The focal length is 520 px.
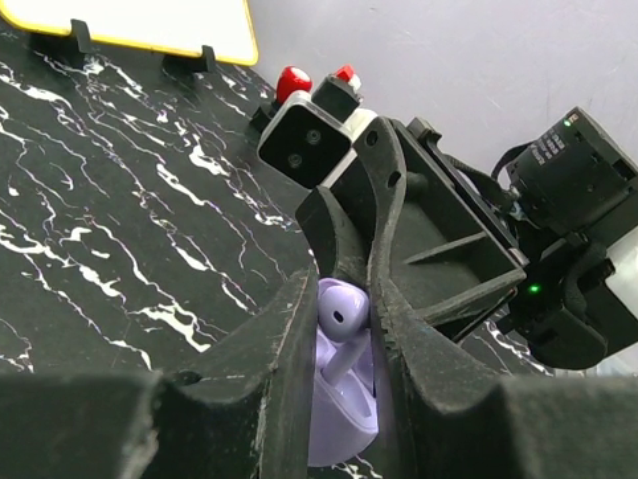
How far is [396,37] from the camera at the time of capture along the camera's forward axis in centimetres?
64.1

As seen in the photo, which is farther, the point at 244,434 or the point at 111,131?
the point at 111,131

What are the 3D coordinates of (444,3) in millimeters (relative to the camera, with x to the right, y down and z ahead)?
(150, -284, 604)

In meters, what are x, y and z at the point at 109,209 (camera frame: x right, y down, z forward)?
(-0.149, -0.021, 0.377)

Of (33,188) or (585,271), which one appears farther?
(33,188)

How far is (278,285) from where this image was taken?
1.377 ft

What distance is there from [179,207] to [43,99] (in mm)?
138

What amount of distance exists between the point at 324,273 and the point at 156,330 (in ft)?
0.494

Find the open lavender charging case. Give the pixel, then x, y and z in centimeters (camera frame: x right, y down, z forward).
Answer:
(343,412), at (0.7, 4.9, 14.8)

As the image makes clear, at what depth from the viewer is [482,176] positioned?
0.272 meters

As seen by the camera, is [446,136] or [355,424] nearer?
[355,424]

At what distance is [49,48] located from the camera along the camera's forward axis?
47.1cm

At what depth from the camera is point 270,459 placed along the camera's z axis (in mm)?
67

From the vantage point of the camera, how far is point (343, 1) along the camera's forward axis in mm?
652

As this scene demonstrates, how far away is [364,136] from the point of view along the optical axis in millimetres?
245

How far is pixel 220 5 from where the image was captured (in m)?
0.609

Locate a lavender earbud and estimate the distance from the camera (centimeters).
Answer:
(336,315), 14.3 centimeters

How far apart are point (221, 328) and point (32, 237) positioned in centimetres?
12.9

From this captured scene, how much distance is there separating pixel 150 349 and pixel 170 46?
1.158 feet
